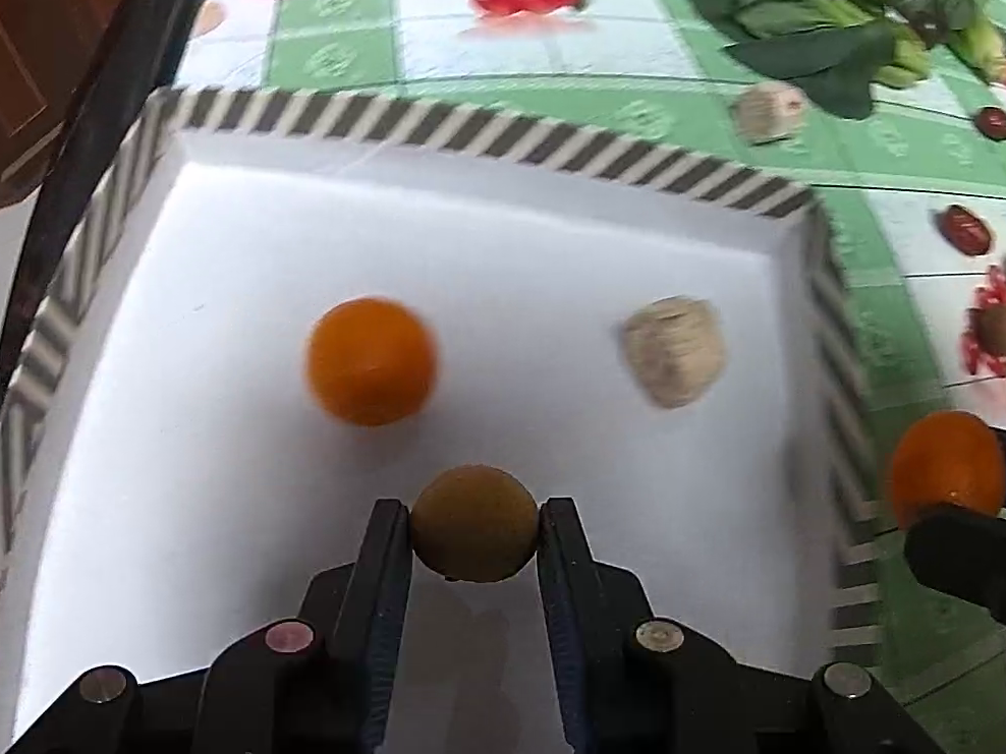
If the white tray at column 399, row 218 were picked up and set down at the pale lumpy fruit at column 673, row 350, which way would it have moved across the image: left or right?
right
From the camera's view, does the pale lumpy fruit at column 673, row 350 sit to the right or to the left of the brown kiwi?
right
In the image, is the brown kiwi up or down from the white tray at column 399, row 218?
down
The brown kiwi is staying where it is; to get the pale lumpy fruit at column 673, row 350 there, must it go farther from the camera or closer to it?
closer
